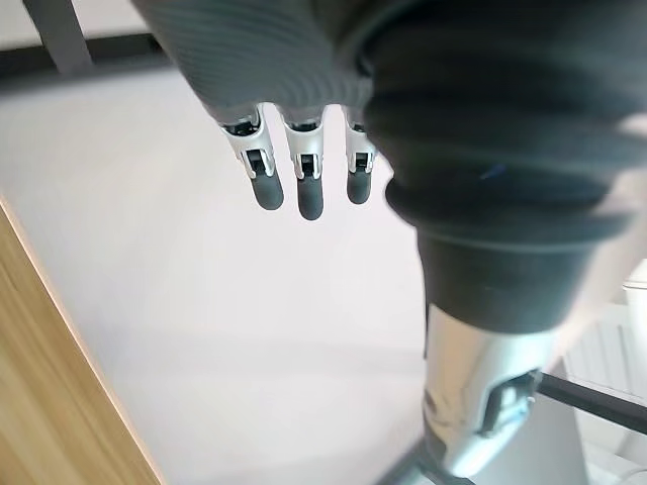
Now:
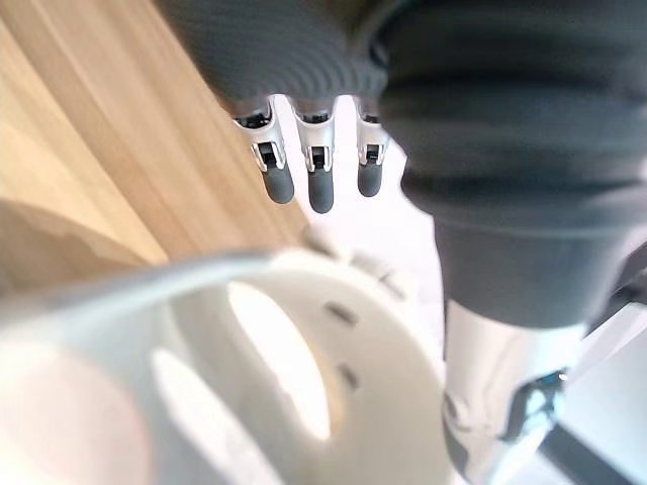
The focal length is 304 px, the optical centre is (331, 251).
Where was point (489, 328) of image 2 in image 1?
on the gripper
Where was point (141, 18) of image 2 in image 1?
[38, 399]
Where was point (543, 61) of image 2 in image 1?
on the gripper
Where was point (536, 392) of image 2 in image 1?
on the gripper
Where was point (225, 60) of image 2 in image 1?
on the gripper
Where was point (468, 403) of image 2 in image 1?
on the gripper
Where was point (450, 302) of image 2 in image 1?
on the gripper
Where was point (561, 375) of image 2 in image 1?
on the gripper
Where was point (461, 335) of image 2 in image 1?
on the gripper
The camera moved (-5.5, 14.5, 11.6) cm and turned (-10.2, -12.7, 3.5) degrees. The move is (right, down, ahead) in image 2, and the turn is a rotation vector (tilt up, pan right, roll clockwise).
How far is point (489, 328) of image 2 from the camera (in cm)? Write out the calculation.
Match in image 1: it moves with the camera, so can't triangulate
Depth: about 6.0 cm
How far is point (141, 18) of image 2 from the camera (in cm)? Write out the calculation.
Match in image 1: (38, 399)
Lens distortion: small
Corrected for the turn = (38, 399) rotated by (10.2, 12.7, -3.5) degrees = (165, 332)
Shift in y = 332 - 18 = 314 px
Pixels from centre = 332 - 251 = 81 px
Depth = (focal length * move down - pixels from centre * move ahead) / shift = (304 * 14.5 - 81 * 11.6) / 314 = (4408 - 939.6) / 314 = 3468.4 / 314 = 11.0 cm
